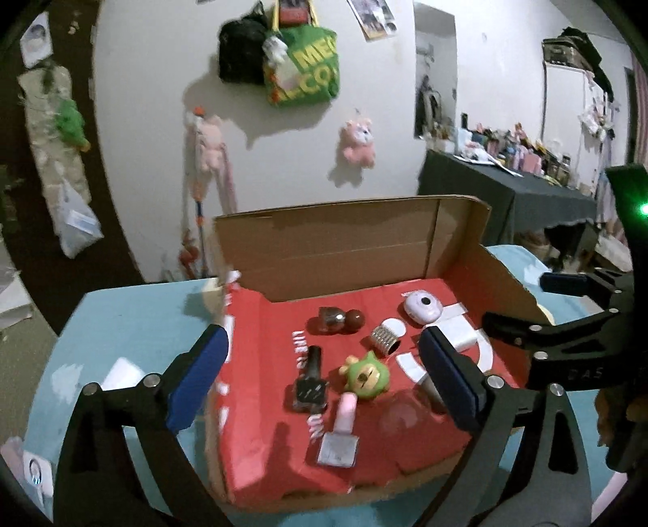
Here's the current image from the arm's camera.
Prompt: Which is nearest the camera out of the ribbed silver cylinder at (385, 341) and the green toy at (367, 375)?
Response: Going with the green toy.

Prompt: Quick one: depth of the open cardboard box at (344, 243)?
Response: Maybe 31.4 centimetres.

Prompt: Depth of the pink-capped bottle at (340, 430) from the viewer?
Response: About 18.2 centimetres from the camera.

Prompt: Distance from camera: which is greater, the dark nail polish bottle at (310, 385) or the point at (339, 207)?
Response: The point at (339, 207), I'd say.

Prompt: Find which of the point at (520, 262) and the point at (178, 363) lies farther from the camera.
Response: The point at (520, 262) is the more distant one.

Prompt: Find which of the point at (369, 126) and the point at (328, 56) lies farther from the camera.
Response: the point at (369, 126)

